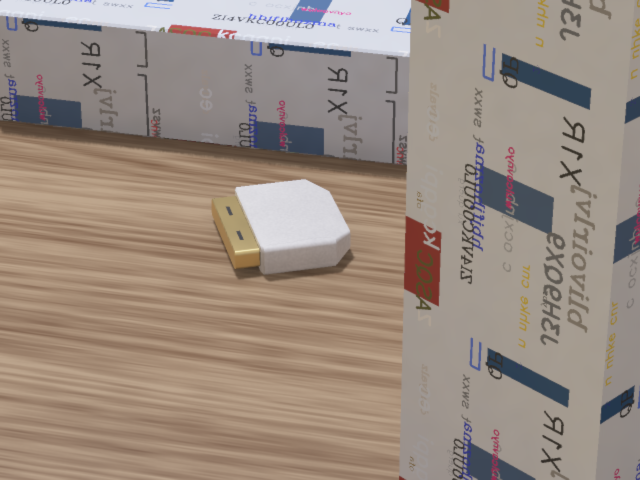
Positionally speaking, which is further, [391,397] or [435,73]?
[391,397]

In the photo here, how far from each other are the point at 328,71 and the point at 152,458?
0.173m

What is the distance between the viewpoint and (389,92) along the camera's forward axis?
0.664m

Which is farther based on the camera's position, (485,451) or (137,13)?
(137,13)

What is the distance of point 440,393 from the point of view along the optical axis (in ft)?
1.603

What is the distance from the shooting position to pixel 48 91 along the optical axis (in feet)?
2.275

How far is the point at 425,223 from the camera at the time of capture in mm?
471

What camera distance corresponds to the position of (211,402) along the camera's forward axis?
56.1cm

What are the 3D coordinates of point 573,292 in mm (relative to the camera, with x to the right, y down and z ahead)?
(53, 11, 445)

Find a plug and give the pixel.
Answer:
(281, 227)

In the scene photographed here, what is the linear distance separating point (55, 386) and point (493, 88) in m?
0.180

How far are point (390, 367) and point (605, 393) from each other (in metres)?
0.132

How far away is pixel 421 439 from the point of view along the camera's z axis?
0.500 m

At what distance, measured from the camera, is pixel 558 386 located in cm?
45.9

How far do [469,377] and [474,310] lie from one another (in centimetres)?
1.8

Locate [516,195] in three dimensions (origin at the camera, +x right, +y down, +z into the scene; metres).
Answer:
(0.041, -0.009, 0.447)

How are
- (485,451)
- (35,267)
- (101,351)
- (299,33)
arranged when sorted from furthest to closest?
(299,33) → (35,267) → (101,351) → (485,451)

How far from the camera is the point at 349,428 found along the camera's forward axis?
551mm
